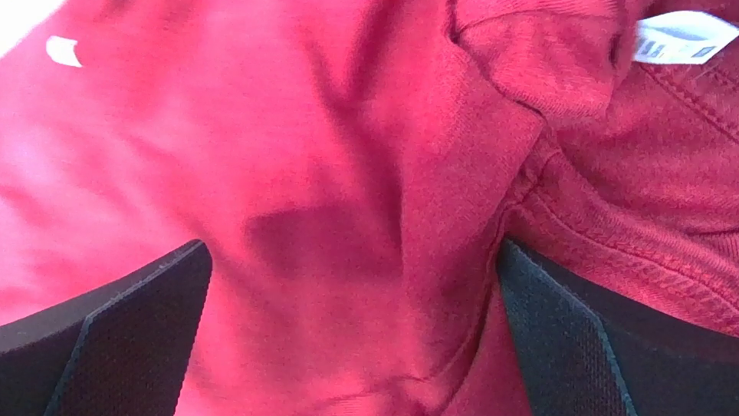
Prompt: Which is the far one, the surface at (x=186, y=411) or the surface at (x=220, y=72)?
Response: the surface at (x=186, y=411)

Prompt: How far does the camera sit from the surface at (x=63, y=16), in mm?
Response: approx. 166 millimetres

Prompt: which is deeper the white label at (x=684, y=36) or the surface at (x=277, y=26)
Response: the surface at (x=277, y=26)

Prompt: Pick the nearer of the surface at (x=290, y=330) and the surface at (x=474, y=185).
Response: the surface at (x=474, y=185)

